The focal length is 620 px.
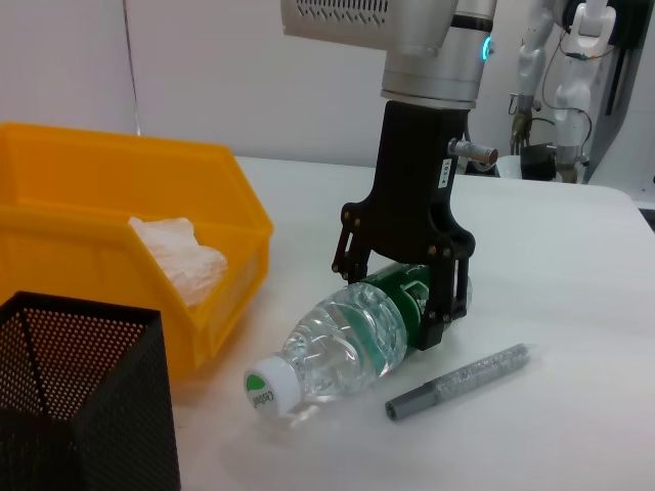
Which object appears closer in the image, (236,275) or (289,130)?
(236,275)

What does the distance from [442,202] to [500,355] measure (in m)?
0.122

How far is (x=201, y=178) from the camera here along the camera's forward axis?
0.456 m

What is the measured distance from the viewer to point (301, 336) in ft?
1.149

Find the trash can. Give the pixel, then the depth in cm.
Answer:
(123, 183), 47.2 cm

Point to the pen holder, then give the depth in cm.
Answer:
(82,388), 30.7 cm

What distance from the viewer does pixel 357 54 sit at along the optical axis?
72.6 centimetres

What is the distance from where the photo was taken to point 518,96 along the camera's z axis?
2374 mm

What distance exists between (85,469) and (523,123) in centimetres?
240.0

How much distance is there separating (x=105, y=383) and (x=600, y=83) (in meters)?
1.937

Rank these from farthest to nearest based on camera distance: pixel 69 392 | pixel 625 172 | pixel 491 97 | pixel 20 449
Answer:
pixel 491 97 → pixel 625 172 → pixel 69 392 → pixel 20 449

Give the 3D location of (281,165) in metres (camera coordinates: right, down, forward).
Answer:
(-0.048, -0.103, 0.773)

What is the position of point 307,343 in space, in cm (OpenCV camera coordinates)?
(-0.7, 5.3, 34.5)

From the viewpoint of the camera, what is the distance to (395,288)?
394mm

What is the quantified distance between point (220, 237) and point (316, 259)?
0.116 meters

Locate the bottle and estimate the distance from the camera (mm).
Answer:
[338, 347], 351 mm

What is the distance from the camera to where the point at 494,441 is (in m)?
0.365

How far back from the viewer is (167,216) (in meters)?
0.476

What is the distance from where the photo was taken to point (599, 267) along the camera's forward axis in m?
0.556

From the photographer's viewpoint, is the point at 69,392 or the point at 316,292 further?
the point at 316,292
